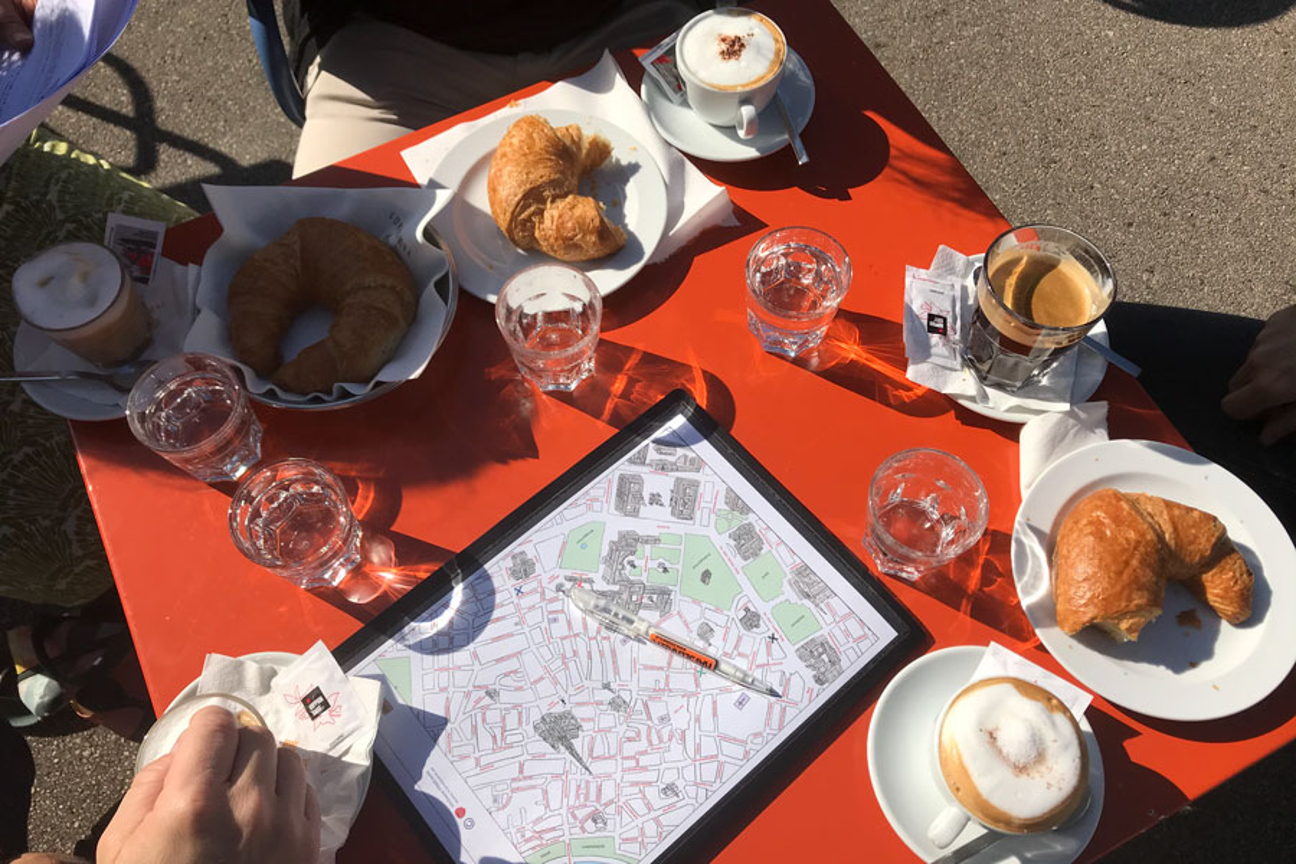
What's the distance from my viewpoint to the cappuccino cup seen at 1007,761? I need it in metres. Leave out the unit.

0.534

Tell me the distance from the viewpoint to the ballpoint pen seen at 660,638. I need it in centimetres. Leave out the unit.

63.0

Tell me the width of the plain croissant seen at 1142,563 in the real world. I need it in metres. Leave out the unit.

0.120

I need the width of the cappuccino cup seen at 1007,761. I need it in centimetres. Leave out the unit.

9.3

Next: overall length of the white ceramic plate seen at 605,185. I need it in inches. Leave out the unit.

7.1

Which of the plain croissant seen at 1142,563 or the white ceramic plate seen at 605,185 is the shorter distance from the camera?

plain croissant

